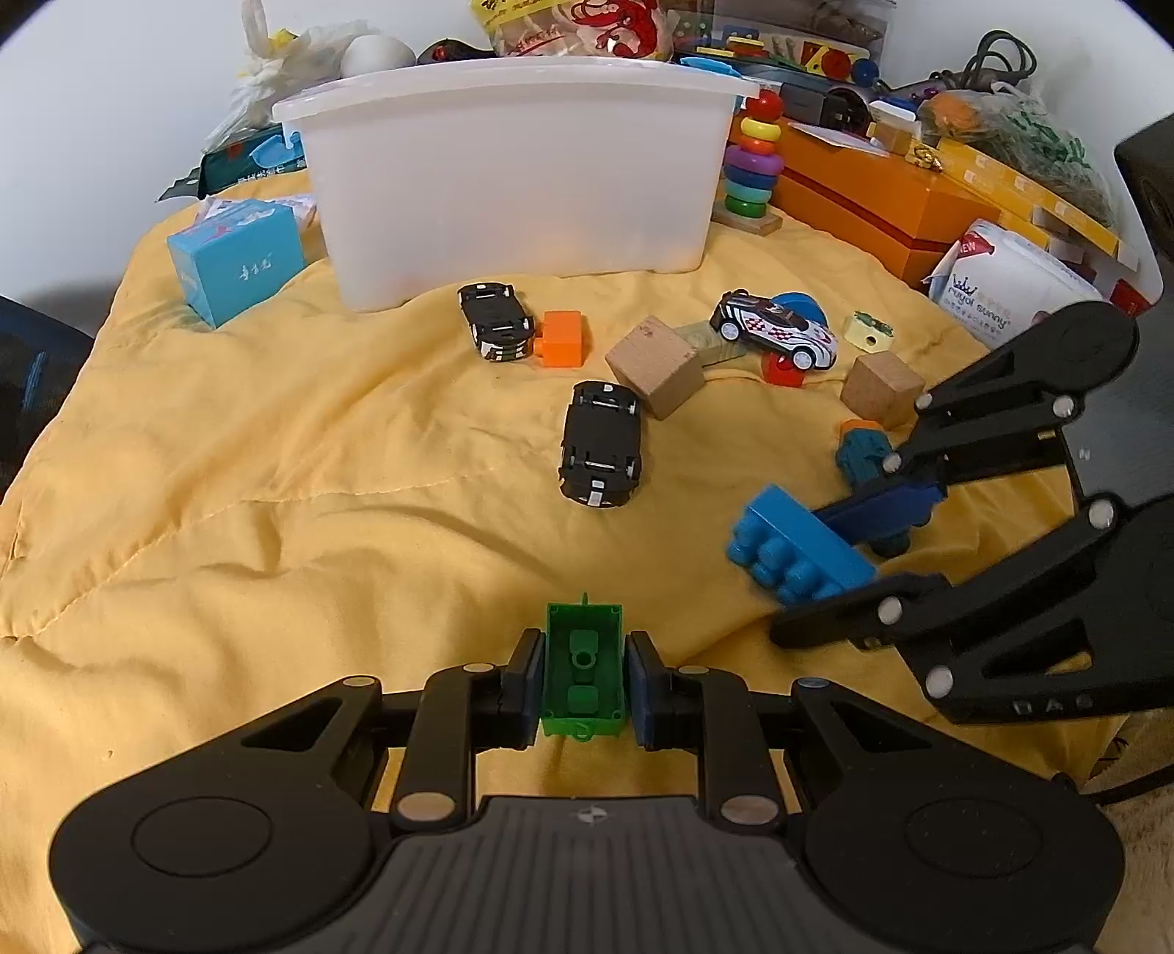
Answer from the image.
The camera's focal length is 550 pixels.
Q: The green plastic brick near (584, 672) and the white translucent bin near (514, 177): distance in meters? Format: JSON
A: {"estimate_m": 0.261}
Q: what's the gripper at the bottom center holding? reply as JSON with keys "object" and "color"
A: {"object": "toy block", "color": "green"}
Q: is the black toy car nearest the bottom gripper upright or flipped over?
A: It's flipped over with its underside facing up.
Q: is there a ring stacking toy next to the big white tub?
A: Yes, a stack of colored rings stands just to the right of the tub.
